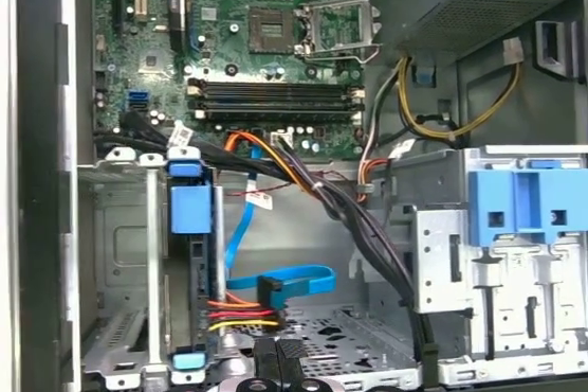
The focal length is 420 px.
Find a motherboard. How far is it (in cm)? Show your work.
Position in the image: (224, 35)
Endpoints: (96, 47), (375, 48)
Span in pixels = sqrt((375 - 96)^2 + (48 - 47)^2) = 279 px
True span: about 24.8 cm
Distance = focal length * true span / span in pixels = 420 * 24.8 / 279 = 37.3 cm
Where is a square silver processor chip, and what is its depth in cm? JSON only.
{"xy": [207, 14], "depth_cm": 38.1}
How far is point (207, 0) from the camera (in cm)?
38.3
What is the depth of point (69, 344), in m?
0.213
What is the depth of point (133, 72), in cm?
36.9
